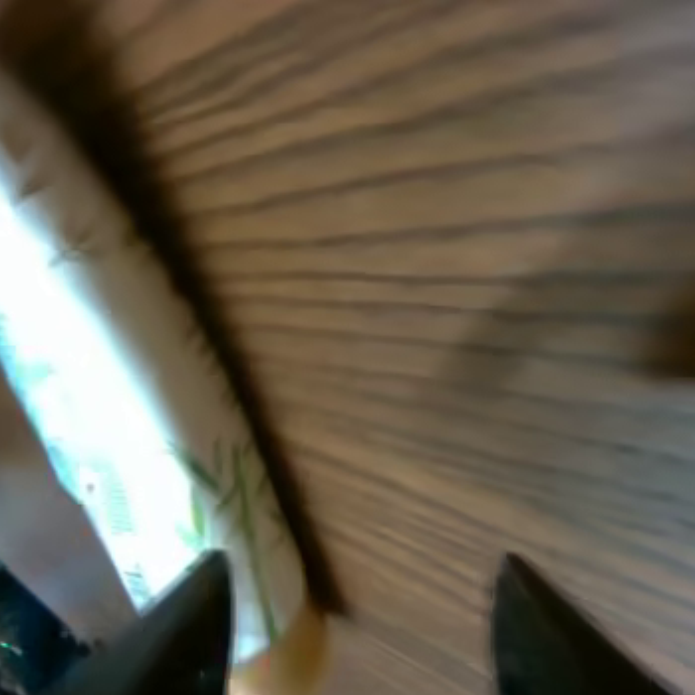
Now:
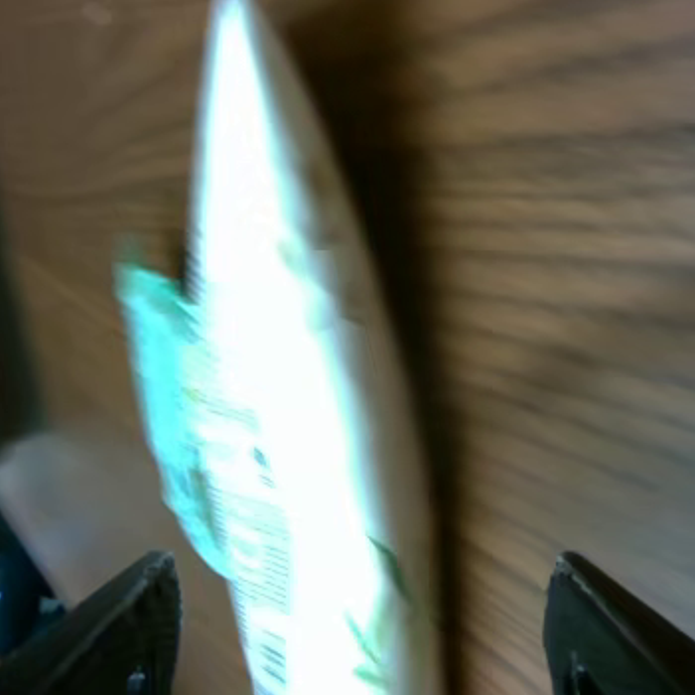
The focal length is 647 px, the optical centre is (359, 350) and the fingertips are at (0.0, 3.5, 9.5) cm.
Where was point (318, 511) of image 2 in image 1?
[121, 434]
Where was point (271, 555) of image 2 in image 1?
[109, 489]
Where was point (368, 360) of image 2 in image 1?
[109, 283]
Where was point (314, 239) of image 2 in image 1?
[19, 187]
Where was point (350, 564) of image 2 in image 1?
[163, 477]
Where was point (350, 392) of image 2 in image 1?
[94, 312]
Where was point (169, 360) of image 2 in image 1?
[0, 342]
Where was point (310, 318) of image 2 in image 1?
[44, 261]
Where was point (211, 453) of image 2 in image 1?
[44, 415]
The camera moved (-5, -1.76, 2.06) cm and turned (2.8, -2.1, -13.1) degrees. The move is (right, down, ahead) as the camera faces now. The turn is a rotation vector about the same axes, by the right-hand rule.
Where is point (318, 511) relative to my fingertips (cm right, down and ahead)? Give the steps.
Same point in image 1: (121, 434)
Lens distortion: small
Corrected for the turn = (121, 434) rotated by (-2.8, 2.1, 13.1) degrees = (130, 412)
Parallax in x = 130 - 318 = -188 px
Pixels from centre = 130 - 359 = -229 px
Depth = (focal length * move right - pixels from centre * move ahead) / parallax = (647 * (-5) - (-229) * 2.06) / (-188) = (-3235 - (-471.74)) / (-188) = -2763.26 / (-188) = 14.7 cm
Right of the camera = (x - centre x) * depth / focal length = (318 - 359) * 14.7 / 647 = -0.9 cm
Down from the camera = (y - centre y) * depth / focal length = (511 - 350) * 14.7 / 647 = 3.7 cm
Offset = (right, down, depth) - fingertips = (-0.9, 3.7, 14.7) - (0.0, 3.5, 9.5) = (-0.9, 0.2, 5.2) cm
Would the fingertips close on that exact spot? no
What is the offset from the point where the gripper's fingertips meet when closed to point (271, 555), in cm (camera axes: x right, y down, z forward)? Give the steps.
Same point in image 1: (109, 489)
Lens distortion: small
Corrected for the turn = (109, 489) rotated by (-2.8, 2.1, 13.1) degrees = (105, 462)
Parallax in x = 105 - 271 = -166 px
Pixels from centre = 105 - 359 = -254 px
Depth = (focal length * move right - pixels from centre * move ahead) / parallax = (647 * (-5) - (-254) * 2.06) / (-166) = (-3235 - (-523.24)) / (-166) = -2711.76 / (-166) = 16.3 cm
Right of the camera = (x - centre x) * depth / focal length = (271 - 359) * 16.3 / 647 = -2.2 cm
Down from the camera = (y - centre y) * depth / focal length = (555 - 350) * 16.3 / 647 = 5.2 cm
Offset = (right, down, depth) - fingertips = (-2.2, 5.2, 16.3) - (0.0, 3.5, 9.5) = (-2.2, 1.7, 6.8) cm
Would the fingertips close on that exact spot? no
